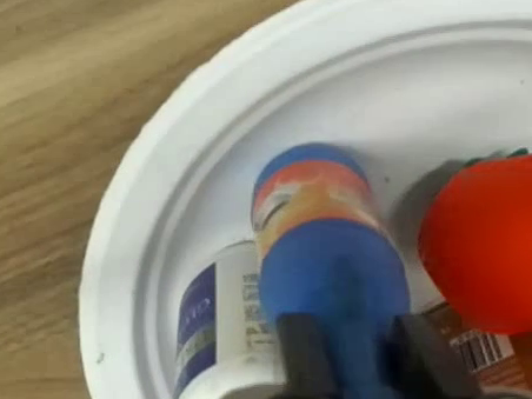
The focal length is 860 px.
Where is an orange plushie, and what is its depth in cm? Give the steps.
Position in the image: (513, 239)
Opposite edges: (498, 159), (530, 330)
Span in the image = √((530 − 498)² + (330 − 159)²) = 174 px
True span ≈ 4.3 cm
Distance from the camera = focal length × true span ÷ span in the image = 860 × 4.3 ÷ 174 = 21.3 cm
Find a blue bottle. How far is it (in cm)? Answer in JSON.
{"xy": [331, 263], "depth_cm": 18.1}
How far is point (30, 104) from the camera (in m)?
0.241
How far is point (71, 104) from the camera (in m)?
0.240
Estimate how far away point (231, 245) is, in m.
0.253
